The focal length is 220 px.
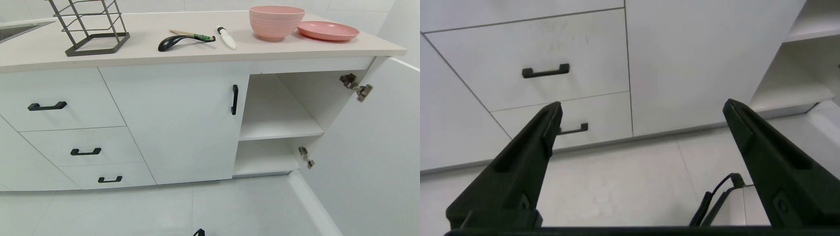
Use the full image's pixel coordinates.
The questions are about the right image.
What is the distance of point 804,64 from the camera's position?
85.0 cm

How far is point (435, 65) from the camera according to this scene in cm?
44.5

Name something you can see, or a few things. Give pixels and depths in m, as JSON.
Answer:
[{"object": "drawers", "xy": [551, 53], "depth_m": 0.463}, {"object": "tiled floor", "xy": [637, 177], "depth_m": 0.753}]

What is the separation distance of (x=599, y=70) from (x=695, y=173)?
19.34 inches

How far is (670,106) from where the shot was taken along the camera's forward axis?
0.645m

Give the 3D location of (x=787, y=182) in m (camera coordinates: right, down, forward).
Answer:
(0.059, 0.023, 0.079)

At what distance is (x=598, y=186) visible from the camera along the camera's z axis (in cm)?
73.8

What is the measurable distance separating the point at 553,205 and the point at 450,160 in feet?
1.210

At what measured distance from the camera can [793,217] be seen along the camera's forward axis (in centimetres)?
7.6

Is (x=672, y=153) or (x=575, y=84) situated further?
(x=672, y=153)

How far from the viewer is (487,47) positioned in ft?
1.426

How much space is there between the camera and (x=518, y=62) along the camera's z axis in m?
0.469

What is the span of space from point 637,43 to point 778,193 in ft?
1.435

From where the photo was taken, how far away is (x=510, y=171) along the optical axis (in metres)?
0.083

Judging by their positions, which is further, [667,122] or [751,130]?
[667,122]

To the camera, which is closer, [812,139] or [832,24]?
[832,24]

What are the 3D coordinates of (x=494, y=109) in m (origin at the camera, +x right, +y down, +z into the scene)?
(-0.352, -0.031, 0.563)

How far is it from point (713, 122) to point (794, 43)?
52.7cm
